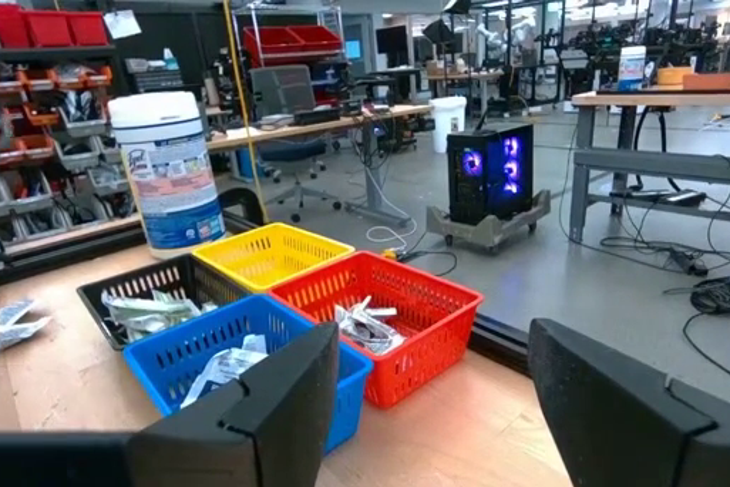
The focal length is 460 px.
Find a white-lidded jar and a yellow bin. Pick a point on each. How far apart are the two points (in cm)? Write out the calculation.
White-lidded jar: at (155, 121), depth ≈ 58.3 cm
Yellow bin: at (266, 255), depth ≈ 56.8 cm
Offset in the image plane ≈ 22.5 cm
Depth offset = 58.3 - 56.8 = 1.5 cm
Distance = √(offset in the image plane² + depth offset²) = √(22.5² + 1.5²) = 22.5 cm
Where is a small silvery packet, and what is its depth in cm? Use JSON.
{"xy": [2, 341], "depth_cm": 46.1}
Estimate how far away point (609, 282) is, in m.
2.308
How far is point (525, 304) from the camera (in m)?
2.222
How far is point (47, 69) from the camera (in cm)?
205.0
